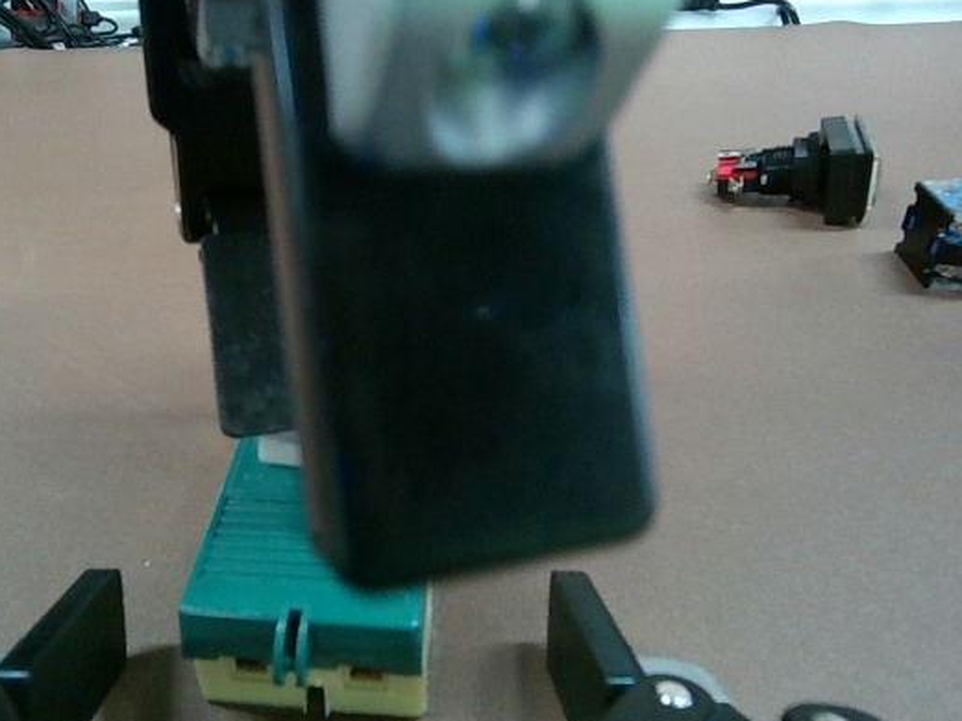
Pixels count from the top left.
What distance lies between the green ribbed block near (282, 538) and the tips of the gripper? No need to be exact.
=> 0.04 m
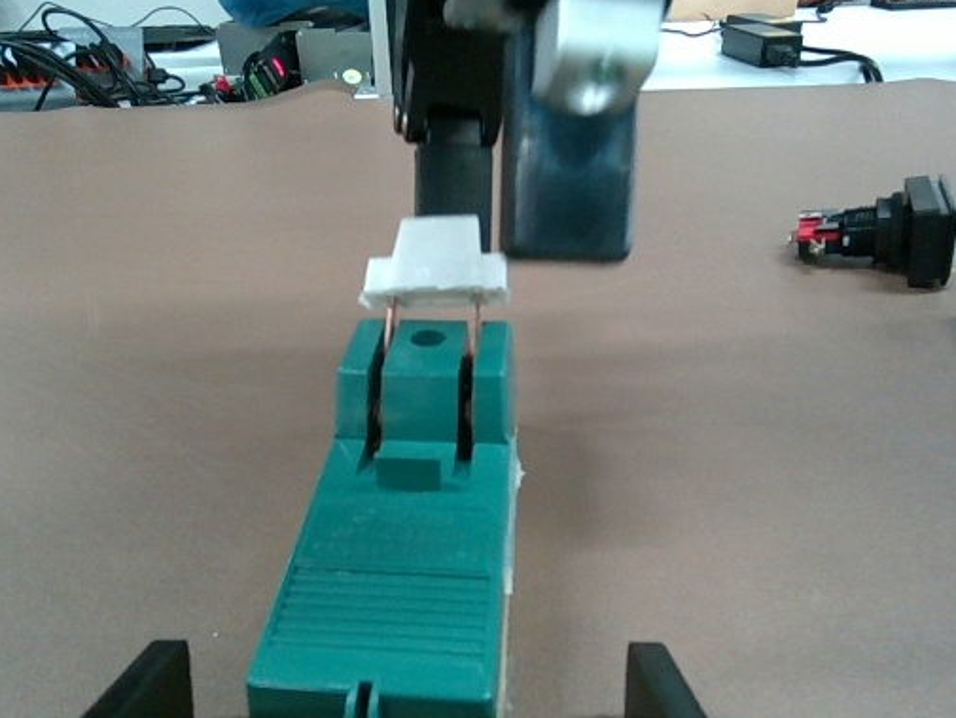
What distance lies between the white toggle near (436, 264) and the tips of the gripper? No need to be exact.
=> 0.11 m
